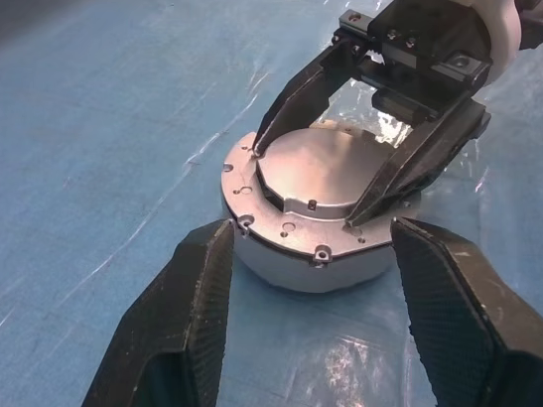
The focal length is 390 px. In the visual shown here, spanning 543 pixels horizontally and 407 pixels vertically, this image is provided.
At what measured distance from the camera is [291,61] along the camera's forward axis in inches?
13.01

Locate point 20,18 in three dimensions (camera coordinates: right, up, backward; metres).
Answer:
(-0.272, 0.201, -0.411)

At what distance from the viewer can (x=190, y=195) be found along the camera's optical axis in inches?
9.00

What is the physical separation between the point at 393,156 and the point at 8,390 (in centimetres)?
18.2

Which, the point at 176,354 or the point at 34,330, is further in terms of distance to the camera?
the point at 34,330

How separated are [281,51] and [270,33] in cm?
3.8

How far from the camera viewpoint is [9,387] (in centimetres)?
15.7

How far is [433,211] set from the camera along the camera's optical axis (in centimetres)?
21.4

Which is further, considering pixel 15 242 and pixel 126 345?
pixel 15 242

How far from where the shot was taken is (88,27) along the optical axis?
390mm

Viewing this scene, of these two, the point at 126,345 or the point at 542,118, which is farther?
the point at 542,118

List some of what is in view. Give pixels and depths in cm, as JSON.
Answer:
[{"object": "motor housing", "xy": [308, 275], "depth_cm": 16.0}, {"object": "lid", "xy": [321, 175], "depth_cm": 17.4}]

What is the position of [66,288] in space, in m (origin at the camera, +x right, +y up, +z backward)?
(-0.099, -0.041, -0.187)

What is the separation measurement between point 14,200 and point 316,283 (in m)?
0.19

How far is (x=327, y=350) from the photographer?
0.536 feet

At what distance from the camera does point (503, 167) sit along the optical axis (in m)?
0.24

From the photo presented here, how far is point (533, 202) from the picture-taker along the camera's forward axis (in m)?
0.22

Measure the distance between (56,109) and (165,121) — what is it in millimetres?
89
